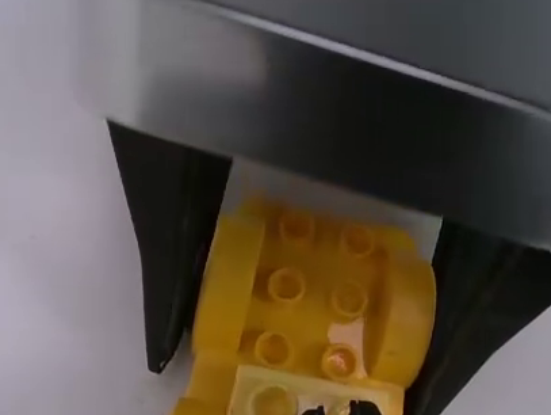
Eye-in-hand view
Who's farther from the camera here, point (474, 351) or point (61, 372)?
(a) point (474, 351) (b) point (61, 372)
b

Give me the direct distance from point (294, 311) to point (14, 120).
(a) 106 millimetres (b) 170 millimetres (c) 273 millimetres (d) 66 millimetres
a

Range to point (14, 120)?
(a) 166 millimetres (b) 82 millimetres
a

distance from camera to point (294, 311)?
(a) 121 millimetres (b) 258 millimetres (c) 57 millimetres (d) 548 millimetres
a

